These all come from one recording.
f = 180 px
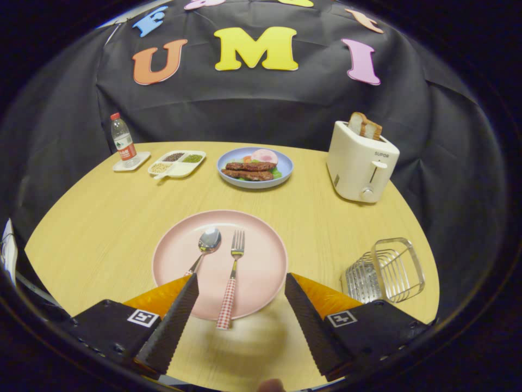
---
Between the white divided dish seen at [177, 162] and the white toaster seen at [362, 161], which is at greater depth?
the white divided dish
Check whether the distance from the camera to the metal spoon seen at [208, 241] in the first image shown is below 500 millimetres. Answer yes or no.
yes
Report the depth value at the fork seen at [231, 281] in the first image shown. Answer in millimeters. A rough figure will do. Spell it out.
two hundred ten millimetres
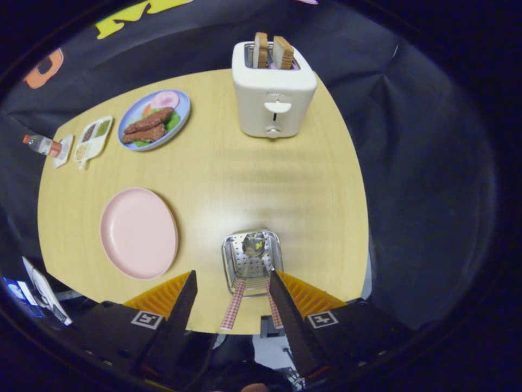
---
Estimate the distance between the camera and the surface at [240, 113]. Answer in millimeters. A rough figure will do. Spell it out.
two hundred seventy-six millimetres
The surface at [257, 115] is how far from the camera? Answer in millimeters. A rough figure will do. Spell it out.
two hundred sixty-one millimetres
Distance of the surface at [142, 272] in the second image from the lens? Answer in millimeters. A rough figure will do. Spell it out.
two hundred sixty-five millimetres
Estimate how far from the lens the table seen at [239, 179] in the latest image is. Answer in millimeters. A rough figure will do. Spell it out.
three hundred thirty-five millimetres
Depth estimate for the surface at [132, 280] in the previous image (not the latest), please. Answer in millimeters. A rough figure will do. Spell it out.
one hundred ninety millimetres
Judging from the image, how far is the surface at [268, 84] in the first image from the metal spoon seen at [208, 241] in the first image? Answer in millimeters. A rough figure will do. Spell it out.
six hundred eighty-two millimetres
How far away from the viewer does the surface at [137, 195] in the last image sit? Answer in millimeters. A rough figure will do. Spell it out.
two hundred ninety-seven millimetres
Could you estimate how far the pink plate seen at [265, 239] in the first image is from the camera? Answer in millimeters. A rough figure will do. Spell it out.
two hundred seventy-eight millimetres
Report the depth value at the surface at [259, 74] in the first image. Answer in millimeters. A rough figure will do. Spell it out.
five hundred forty millimetres
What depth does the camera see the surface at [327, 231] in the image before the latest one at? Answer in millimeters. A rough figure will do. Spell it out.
three hundred seventeen millimetres
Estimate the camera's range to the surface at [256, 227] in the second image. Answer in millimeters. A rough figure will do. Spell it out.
three hundred eighteen millimetres
